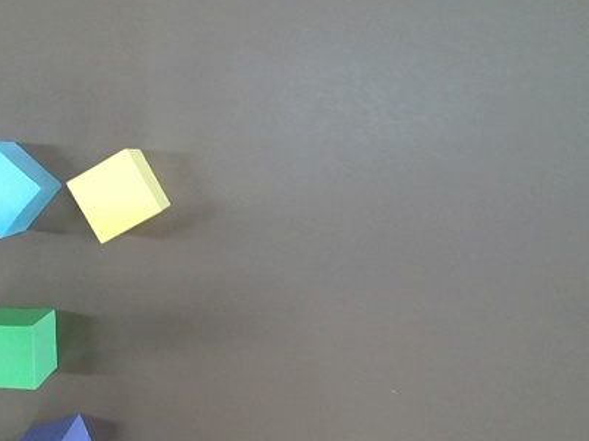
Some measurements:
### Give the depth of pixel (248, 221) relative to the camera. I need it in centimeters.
I'd estimate 55.0 centimeters.

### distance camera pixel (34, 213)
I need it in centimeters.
About 51.5 centimeters from the camera.

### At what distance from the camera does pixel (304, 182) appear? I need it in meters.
It's roughly 0.549 meters from the lens.

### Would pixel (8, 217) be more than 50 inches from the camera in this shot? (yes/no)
No.

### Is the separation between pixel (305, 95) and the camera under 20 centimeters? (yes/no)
No.

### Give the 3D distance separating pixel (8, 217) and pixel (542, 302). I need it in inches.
Roughly 20.2 inches.

